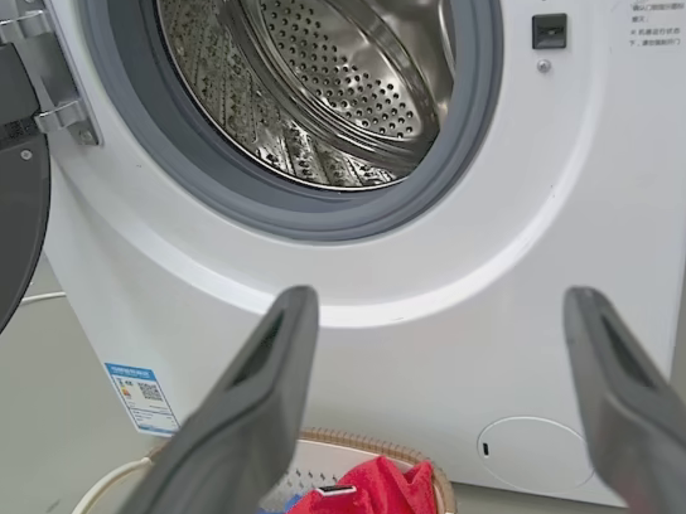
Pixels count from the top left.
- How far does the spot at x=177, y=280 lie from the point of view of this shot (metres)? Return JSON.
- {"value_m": 0.630}
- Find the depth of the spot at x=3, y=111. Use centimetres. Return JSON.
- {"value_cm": 53.3}
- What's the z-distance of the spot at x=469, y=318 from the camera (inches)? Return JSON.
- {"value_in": 20.4}
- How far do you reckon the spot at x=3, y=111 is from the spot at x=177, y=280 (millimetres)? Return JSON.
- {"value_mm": 201}
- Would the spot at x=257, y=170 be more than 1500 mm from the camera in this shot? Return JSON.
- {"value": false}
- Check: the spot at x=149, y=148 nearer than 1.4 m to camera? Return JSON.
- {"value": true}
